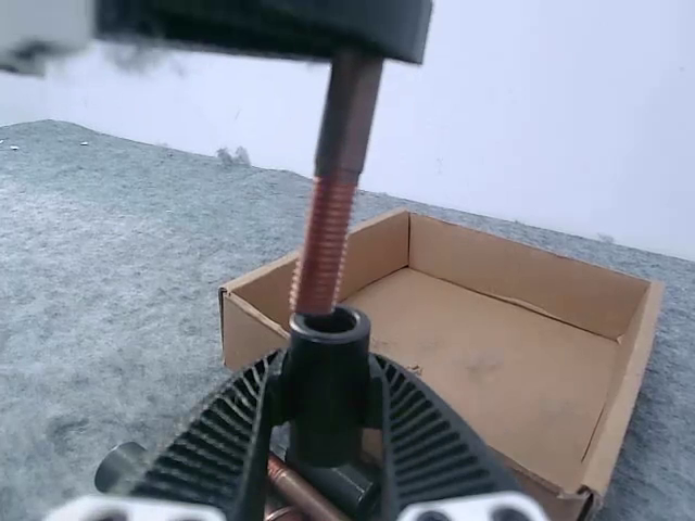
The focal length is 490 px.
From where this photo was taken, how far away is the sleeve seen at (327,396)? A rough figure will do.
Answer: 11 centimetres
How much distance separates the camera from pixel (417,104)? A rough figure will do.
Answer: 41 centimetres
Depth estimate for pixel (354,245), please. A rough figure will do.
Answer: 27 centimetres
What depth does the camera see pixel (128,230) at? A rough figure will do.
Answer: 35 centimetres
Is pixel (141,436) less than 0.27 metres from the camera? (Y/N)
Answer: Y
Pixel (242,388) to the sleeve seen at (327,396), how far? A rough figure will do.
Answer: 2 centimetres
